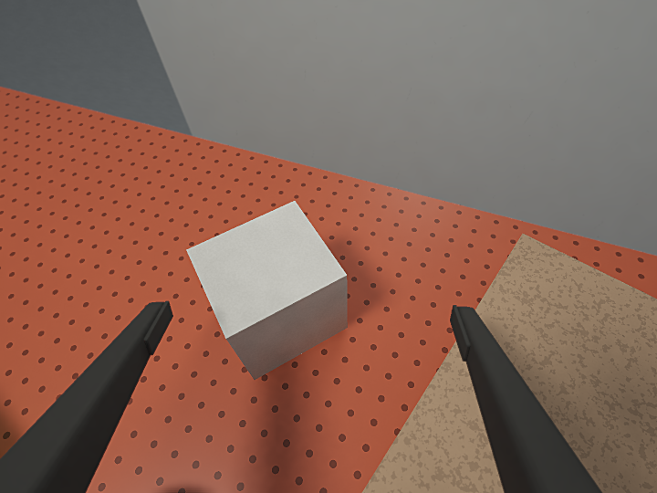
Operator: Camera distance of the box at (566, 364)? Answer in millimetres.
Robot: 145 mm
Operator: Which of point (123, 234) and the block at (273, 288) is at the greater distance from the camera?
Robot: Point (123, 234)
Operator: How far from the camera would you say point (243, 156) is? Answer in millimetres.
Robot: 270 mm
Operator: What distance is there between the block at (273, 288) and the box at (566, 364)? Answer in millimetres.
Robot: 111 mm
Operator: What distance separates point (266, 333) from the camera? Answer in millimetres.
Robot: 157 mm
